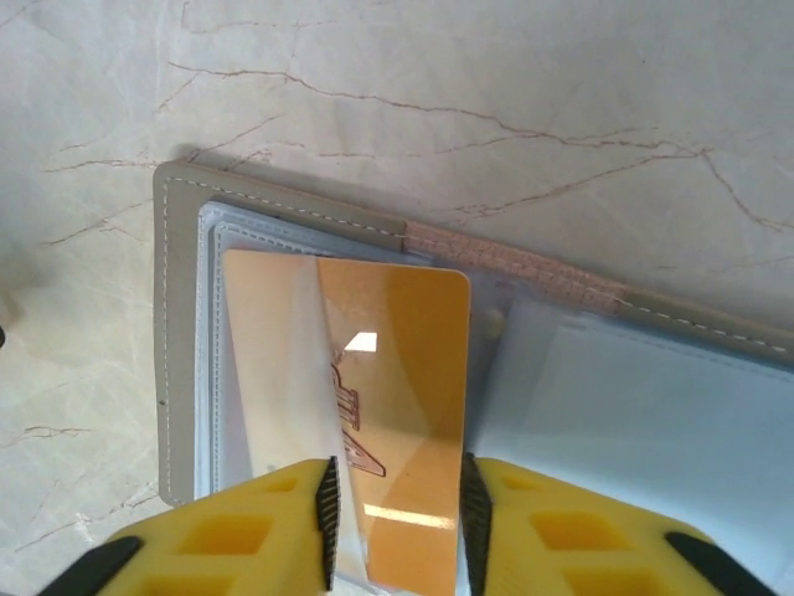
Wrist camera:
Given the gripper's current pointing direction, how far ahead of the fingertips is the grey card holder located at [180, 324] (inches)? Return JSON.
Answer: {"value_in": 1.8}
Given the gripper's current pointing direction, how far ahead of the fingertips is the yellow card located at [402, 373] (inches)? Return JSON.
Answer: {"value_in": 0.6}
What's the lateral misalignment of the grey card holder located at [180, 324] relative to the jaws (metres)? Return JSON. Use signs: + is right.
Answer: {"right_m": -0.058}
